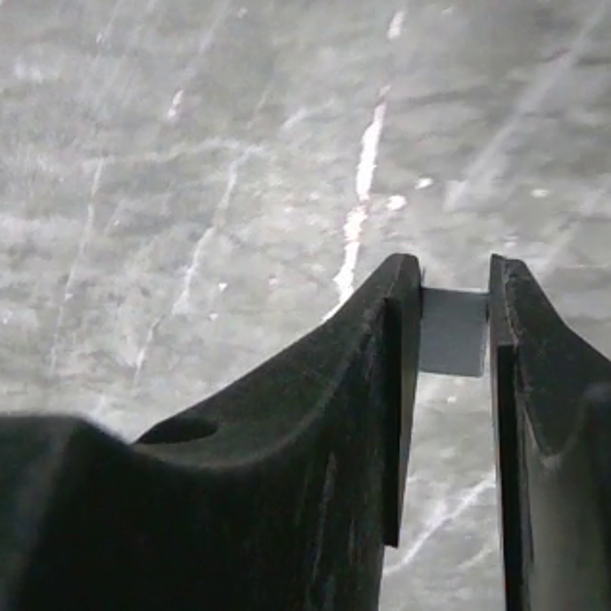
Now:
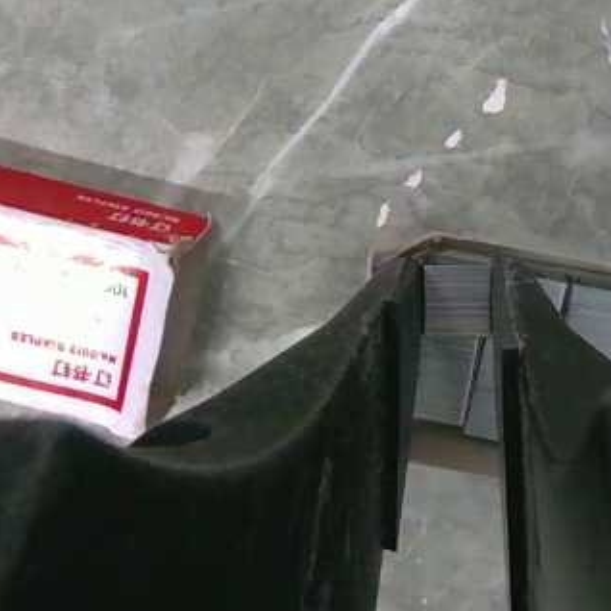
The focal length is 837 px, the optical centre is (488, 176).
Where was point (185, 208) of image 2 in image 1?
out of view
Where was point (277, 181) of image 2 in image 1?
out of view
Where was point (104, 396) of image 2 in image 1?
out of view
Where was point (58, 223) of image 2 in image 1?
out of view
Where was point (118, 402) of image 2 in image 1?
out of view
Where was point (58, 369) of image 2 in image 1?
out of view
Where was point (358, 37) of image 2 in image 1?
out of view
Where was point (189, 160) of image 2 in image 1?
out of view
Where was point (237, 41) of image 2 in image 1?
out of view
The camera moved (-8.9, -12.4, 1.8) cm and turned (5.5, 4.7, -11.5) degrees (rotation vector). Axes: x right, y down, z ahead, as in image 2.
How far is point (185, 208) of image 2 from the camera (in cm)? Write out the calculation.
In image 1: out of view, so can't triangulate
Depth ≈ 15.6 cm
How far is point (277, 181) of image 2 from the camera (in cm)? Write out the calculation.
In image 1: out of view, so can't triangulate
Depth ≈ 15.5 cm
